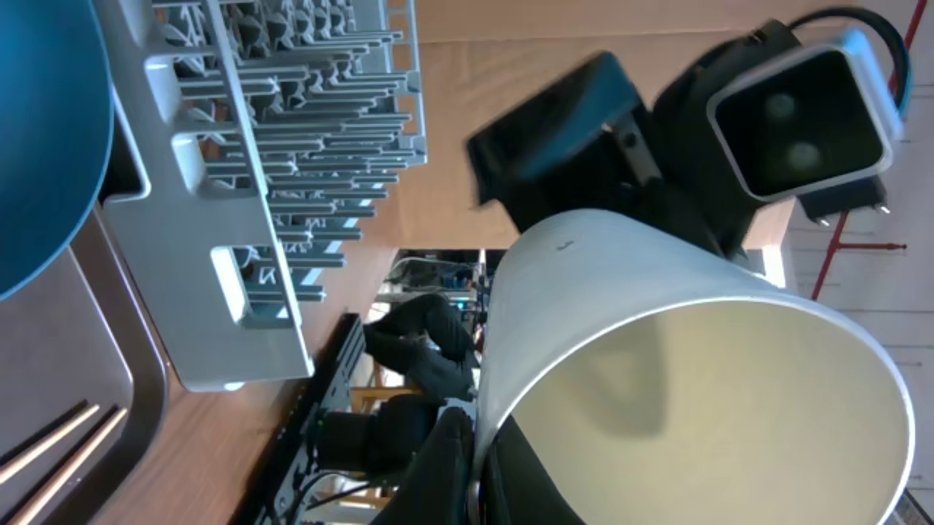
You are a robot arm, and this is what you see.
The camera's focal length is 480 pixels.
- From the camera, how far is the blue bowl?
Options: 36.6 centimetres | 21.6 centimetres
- 21.6 centimetres
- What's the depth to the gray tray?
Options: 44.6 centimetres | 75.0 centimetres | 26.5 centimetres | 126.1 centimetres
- 26.5 centimetres
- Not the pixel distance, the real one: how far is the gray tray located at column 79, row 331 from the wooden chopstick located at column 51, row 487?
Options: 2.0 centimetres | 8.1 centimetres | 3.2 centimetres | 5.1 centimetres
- 8.1 centimetres
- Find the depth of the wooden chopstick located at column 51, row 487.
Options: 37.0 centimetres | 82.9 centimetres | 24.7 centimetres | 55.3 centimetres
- 24.7 centimetres
